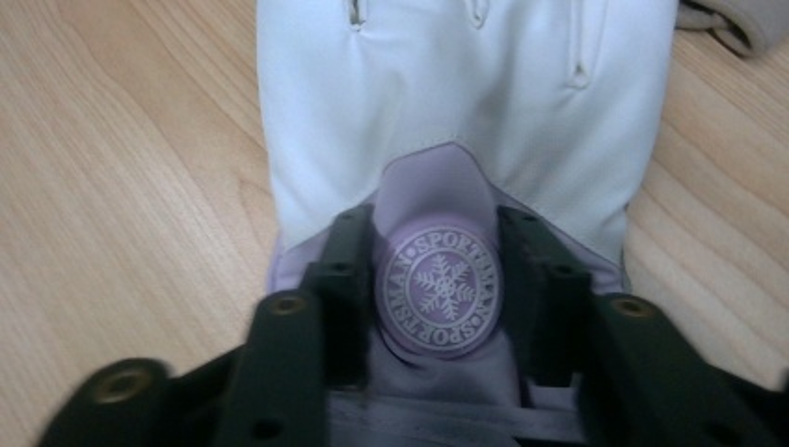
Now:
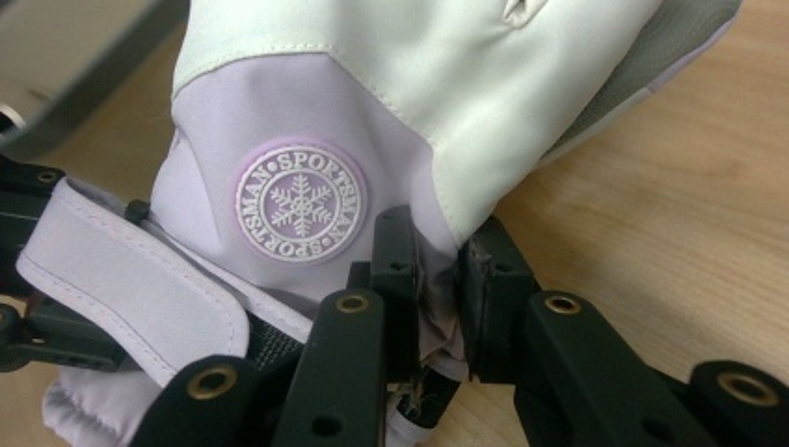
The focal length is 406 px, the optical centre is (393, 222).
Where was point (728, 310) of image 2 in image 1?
out of view
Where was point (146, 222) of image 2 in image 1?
moved
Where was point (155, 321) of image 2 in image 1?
out of view
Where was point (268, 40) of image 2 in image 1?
moved
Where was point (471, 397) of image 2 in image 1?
out of view
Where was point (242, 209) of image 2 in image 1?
moved
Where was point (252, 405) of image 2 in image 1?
on the gripper
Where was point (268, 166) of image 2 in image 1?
moved
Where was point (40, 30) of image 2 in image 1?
out of view
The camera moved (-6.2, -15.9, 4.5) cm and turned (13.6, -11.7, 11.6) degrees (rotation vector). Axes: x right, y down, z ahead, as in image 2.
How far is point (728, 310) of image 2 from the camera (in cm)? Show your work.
In image 1: out of view, so can't triangulate
Depth by eye ≈ 13.7 cm
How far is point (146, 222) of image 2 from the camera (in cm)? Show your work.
In image 1: it moved, so can't triangulate
Depth by eye ≈ 10.5 cm
